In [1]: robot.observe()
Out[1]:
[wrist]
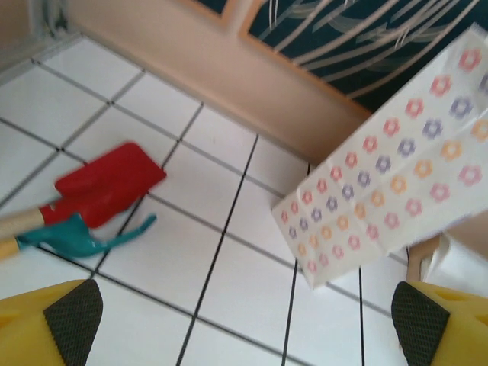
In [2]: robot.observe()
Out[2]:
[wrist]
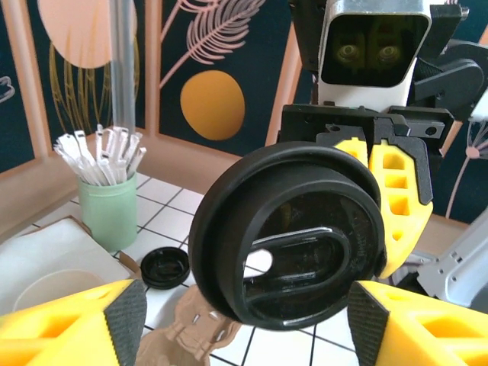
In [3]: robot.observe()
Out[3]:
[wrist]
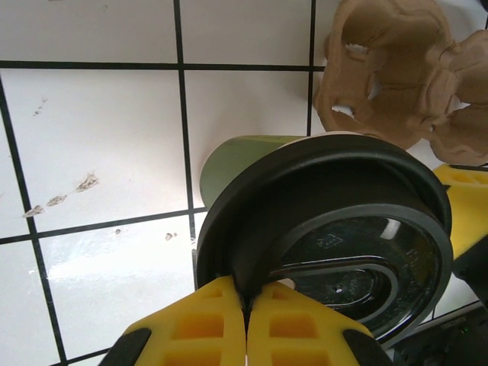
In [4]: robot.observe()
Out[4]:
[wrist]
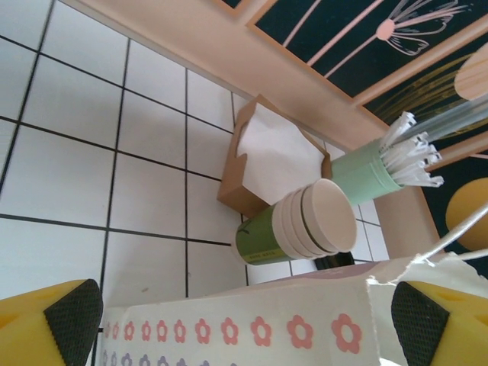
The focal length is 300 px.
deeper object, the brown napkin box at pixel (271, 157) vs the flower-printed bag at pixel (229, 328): The brown napkin box
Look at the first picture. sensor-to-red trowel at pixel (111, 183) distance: 29.3 centimeters
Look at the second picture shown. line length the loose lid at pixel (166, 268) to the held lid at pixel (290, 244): 48.7 centimeters
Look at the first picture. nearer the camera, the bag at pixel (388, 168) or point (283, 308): The bag at pixel (388, 168)
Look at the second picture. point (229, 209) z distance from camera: 11.7 centimeters
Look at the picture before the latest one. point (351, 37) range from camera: 22.4 centimeters
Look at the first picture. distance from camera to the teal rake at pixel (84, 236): 27.1 centimeters
